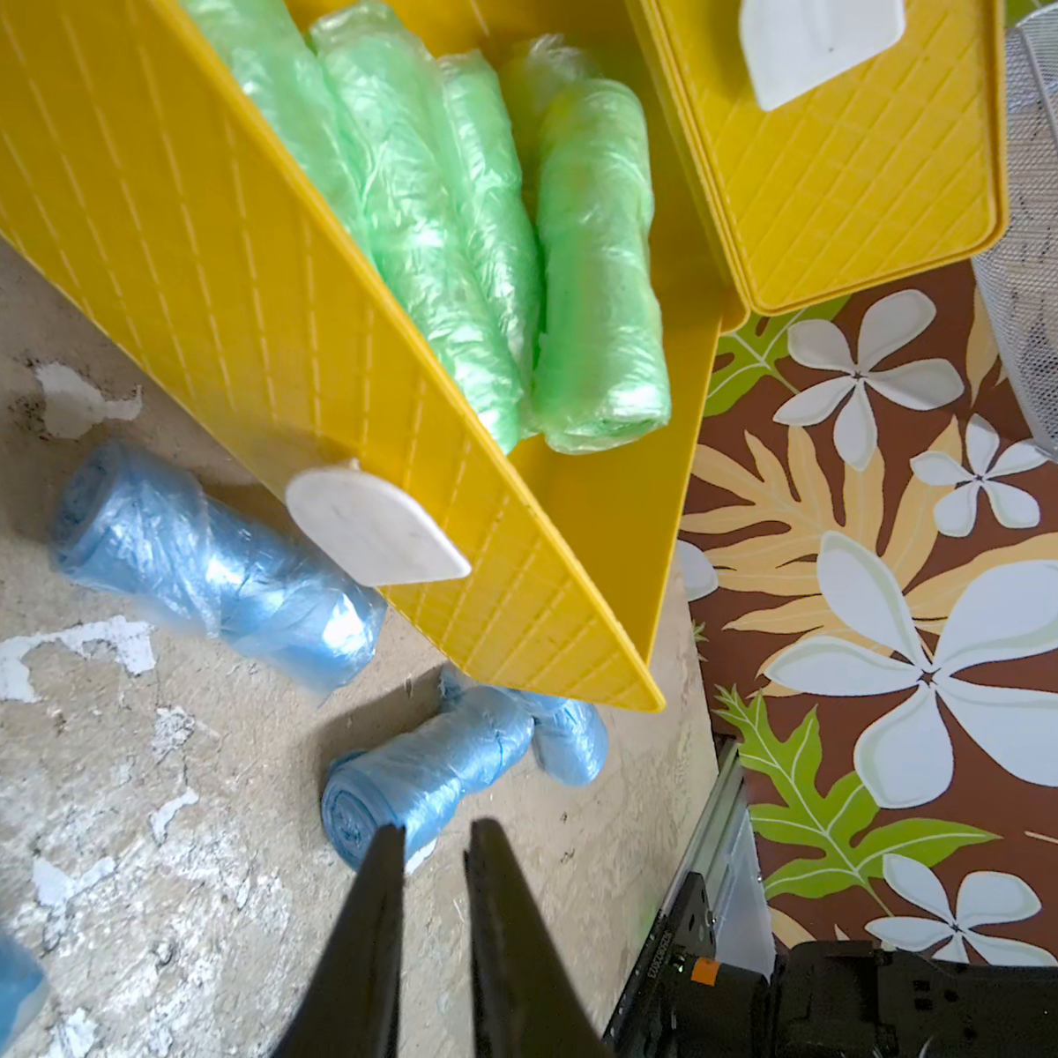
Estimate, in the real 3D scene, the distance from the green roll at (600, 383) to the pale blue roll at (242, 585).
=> 11.6 centimetres
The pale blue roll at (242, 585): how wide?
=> 3.5 centimetres
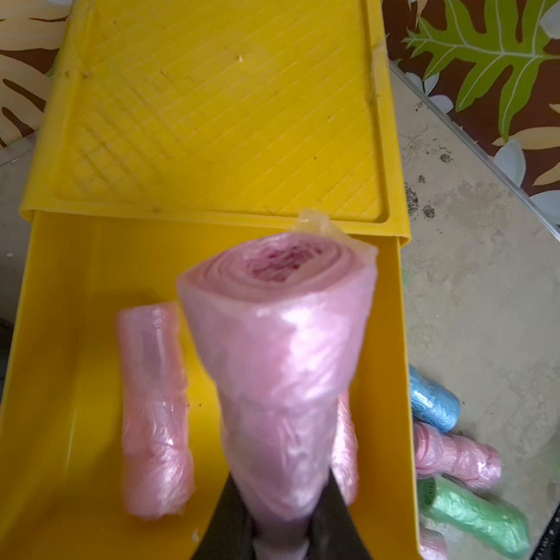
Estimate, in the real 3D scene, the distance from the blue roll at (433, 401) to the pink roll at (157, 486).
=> 29.1 centimetres
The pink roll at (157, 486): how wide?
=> 3.3 centimetres
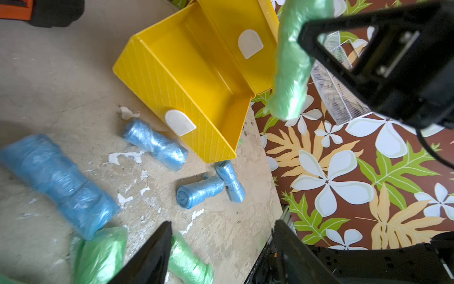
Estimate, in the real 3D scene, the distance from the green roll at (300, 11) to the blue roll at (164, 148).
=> 23.4 centimetres
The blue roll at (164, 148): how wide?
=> 3.2 centimetres
